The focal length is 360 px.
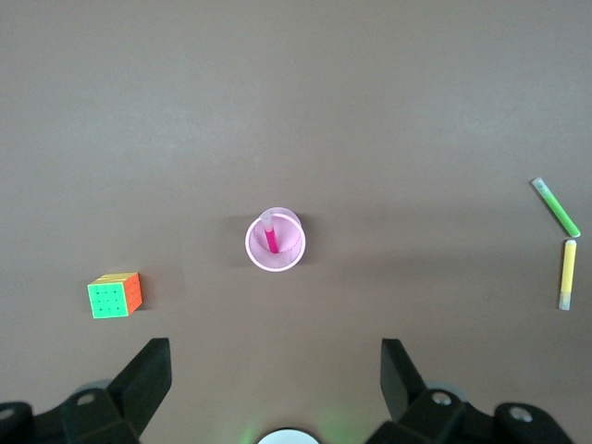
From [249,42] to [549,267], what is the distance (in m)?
0.666

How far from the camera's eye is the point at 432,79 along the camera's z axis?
1.958 ft

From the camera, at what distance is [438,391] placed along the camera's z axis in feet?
0.355

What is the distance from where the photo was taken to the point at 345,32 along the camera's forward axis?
22.96 inches

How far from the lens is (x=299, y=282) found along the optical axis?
2.141ft

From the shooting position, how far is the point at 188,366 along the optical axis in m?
0.678

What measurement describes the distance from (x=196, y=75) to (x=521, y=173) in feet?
1.914

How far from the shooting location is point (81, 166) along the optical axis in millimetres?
613

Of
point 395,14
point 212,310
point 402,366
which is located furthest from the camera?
point 212,310

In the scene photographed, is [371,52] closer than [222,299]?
Yes

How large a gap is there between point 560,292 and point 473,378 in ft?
0.752

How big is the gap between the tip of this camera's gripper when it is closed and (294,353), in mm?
542

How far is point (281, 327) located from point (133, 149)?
16.17 inches

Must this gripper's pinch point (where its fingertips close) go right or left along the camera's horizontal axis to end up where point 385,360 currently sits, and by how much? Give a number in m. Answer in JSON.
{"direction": "right", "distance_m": 0.046}

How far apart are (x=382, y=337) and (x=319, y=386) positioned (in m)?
0.154

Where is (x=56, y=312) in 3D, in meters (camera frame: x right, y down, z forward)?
(-0.447, 0.159, 0.656)

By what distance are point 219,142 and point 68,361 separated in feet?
1.649

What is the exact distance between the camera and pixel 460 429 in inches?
3.78

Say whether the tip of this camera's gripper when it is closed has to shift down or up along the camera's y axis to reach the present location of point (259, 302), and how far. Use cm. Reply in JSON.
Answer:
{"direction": "down", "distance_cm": 7.9}

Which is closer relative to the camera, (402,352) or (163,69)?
(402,352)

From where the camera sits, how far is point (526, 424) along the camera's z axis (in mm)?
91

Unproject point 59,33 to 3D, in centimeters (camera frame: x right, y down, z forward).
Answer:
(-38.8, -31.2, 57.8)

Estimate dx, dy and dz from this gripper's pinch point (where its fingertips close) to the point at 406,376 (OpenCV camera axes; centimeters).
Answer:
(4.6, -1.2, -4.6)

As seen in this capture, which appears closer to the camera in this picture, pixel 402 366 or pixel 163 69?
pixel 402 366

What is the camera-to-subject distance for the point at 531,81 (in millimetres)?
599

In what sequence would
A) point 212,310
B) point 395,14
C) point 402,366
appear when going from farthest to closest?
1. point 212,310
2. point 395,14
3. point 402,366

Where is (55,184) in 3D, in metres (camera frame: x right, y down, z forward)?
(-0.422, -0.072, 0.618)
